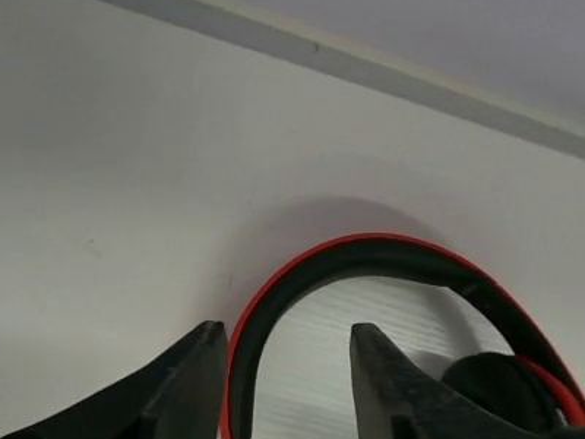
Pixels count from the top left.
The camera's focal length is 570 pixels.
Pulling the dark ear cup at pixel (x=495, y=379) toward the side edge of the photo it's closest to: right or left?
right
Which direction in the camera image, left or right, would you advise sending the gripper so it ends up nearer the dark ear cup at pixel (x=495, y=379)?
right
